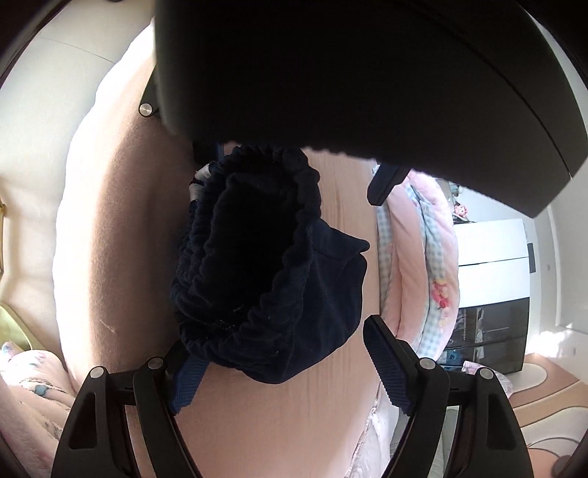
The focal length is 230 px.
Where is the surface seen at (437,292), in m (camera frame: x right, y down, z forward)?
(0.560, 0.144, 0.751)

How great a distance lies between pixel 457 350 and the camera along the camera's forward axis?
1648 mm

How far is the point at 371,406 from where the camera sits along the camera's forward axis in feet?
1.992

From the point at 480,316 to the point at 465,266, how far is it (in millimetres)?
537

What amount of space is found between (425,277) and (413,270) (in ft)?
0.188

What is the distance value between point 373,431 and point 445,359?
1767 mm

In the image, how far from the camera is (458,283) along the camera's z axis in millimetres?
740

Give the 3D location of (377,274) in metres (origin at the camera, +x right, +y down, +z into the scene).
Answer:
(0.298, 0.067, 0.765)

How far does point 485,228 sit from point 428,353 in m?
1.685

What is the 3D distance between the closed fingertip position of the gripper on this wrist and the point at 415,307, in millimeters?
743

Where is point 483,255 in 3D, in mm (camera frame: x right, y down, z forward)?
(1766, -3, 1569)

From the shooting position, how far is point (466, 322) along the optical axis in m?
1.657

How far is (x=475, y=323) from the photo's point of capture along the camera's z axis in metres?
1.597

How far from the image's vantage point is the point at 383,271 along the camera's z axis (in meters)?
0.862

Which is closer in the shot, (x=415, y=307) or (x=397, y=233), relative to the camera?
(x=415, y=307)

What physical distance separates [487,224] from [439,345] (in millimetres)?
1680

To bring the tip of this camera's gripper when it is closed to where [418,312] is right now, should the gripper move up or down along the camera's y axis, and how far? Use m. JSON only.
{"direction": "down", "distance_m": 0.168}

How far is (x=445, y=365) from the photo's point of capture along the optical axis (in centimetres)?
168.2

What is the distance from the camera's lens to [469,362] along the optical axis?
151.7cm

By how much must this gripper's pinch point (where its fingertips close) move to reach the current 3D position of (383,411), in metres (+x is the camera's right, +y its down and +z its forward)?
(0.336, 0.549, 0.526)

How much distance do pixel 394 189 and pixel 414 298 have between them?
439 millimetres

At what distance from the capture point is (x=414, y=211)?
0.804 m
